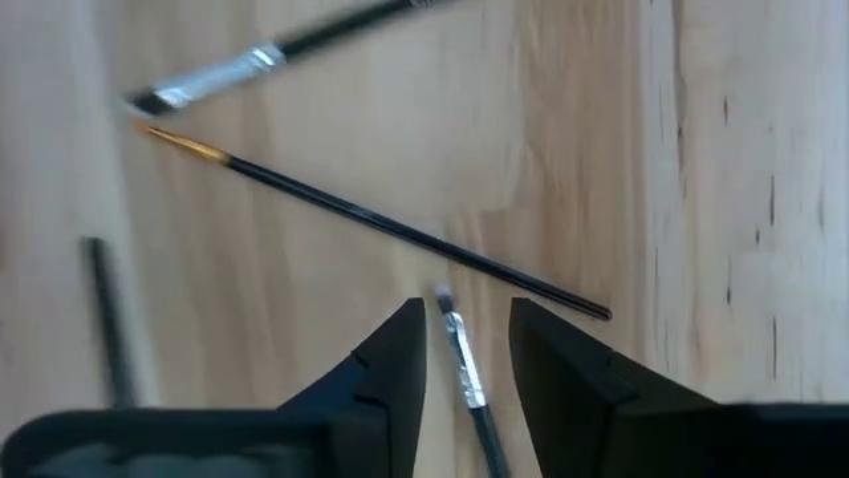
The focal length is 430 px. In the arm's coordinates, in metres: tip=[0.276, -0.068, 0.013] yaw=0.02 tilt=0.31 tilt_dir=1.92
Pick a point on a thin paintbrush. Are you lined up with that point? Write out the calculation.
Thin paintbrush: pixel (311, 194)
Going straight down, the gripper lands at: (474, 293)
Offset right in the picture ≈ -0.051 m
Offset up in the picture ≈ 0.030 m
Picture right, in the arm's axes = (cos(yaw), sin(yaw)) = (cos(0.02), sin(0.02)) = (1.000, 0.020)
Picture up, in the arm's axes = (-sin(yaw), cos(yaw)) = (-0.020, 1.000)
Move = offset right · picture right + offset up · picture up = -0.051 · (1.000, 0.020) + 0.030 · (-0.020, 1.000) = (-0.052, 0.029) m
Goal = tip + move = (0.276, -0.068) + (-0.052, 0.029) = (0.224, -0.039) m
Distance to move = √((-0.052)² + 0.029²) = 0.060 m
Lined up (within 0.02 m)? 0.060 ≥ 0.02, so no
